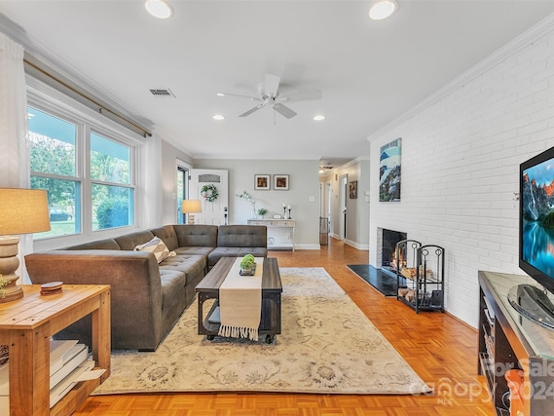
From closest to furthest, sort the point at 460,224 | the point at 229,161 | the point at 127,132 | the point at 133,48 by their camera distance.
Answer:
the point at 133,48 < the point at 460,224 < the point at 127,132 < the point at 229,161

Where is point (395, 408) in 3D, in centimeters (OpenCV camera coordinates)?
(67, 113, 144)

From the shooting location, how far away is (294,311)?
268 centimetres

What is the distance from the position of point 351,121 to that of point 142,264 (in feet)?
10.9

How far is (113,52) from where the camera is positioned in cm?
201

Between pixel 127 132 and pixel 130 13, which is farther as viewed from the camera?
pixel 127 132

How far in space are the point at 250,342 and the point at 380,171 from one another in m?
3.40

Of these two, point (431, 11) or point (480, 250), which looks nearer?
point (431, 11)

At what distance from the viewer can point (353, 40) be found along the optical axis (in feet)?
6.15

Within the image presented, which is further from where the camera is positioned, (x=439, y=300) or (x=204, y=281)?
(x=439, y=300)

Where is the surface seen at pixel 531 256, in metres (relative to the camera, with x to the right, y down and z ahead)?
(1.40, 0.27, 1.43)

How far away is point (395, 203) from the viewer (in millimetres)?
3810

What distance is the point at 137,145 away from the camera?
376 cm

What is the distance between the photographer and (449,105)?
2708 mm

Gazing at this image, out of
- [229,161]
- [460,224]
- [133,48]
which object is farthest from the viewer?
[229,161]

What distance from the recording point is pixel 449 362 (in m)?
1.87

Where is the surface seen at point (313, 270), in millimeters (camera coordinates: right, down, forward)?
(641, 1093, 4412)

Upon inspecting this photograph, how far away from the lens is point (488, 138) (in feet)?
7.38

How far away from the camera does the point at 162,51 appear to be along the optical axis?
6.52ft

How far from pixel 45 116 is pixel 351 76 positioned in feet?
9.51

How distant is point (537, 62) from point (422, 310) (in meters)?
2.35

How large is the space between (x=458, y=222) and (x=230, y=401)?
256cm

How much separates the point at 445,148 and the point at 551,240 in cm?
186
